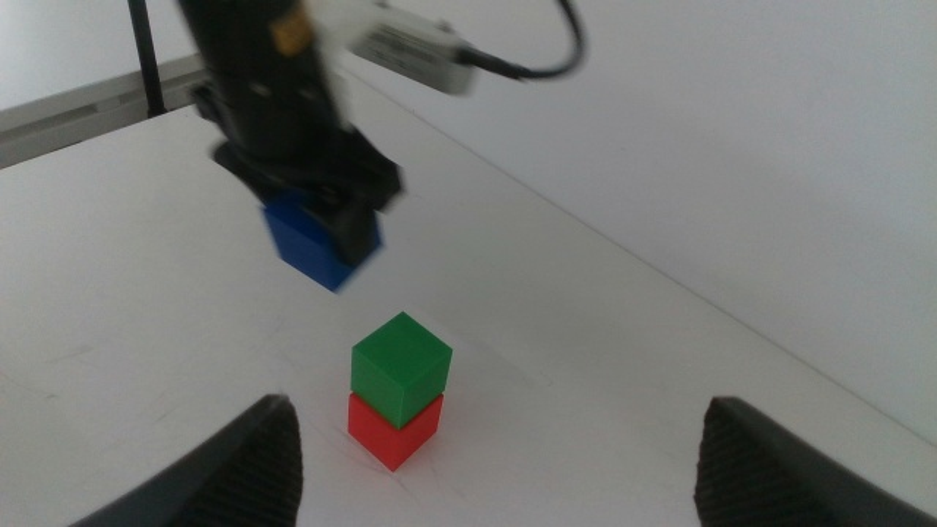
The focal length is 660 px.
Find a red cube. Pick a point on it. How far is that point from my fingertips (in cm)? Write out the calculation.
Where the fingertips would meet: pixel (499, 445), depth ≈ 11.9 cm
Red cube: pixel (391, 444), depth ≈ 47.9 cm
Ahead = object depth - fingertip depth = 47.9 - 11.9 = 36.0 cm
Right of the fingertips ≈ -5.6 cm
Down from the fingertips ≈ 9.6 cm
Straight-line distance = √(ahead² + right² + down²) = √(36.0² + (-5.6)² + 9.6²) = 37.7 cm
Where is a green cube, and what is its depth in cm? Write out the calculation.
Pixel: (401, 359)
Edges: (369, 403), (428, 332)
Apparent size = √((428 - 369)² + (403 - 332)²) = 92 px
Actual size ≈ 6.6 cm
Distance from the camera = focal length × actual size / apparent size = 660 × 6.6 / 92 = 47.3 cm
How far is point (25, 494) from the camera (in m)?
0.44
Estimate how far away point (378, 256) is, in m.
0.67
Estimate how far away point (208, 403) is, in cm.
51.6
